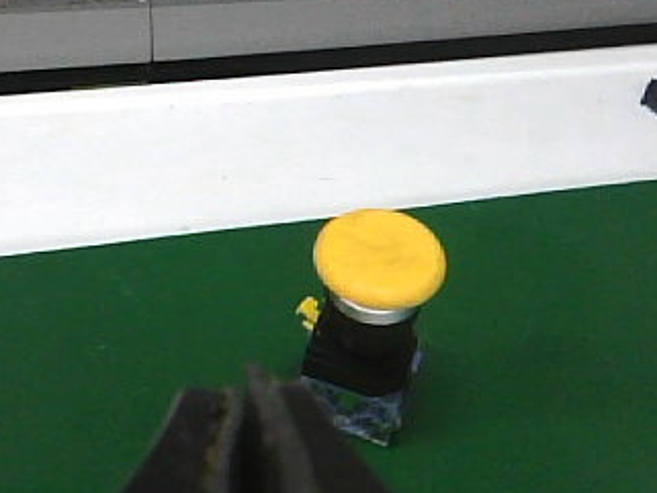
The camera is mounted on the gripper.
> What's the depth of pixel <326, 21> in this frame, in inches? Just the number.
22.5
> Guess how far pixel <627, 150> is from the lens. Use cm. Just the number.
56.2
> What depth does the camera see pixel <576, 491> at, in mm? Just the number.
330
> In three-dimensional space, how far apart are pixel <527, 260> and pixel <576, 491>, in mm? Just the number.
101
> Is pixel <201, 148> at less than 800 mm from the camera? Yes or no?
yes
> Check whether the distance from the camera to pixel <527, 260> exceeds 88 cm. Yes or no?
no
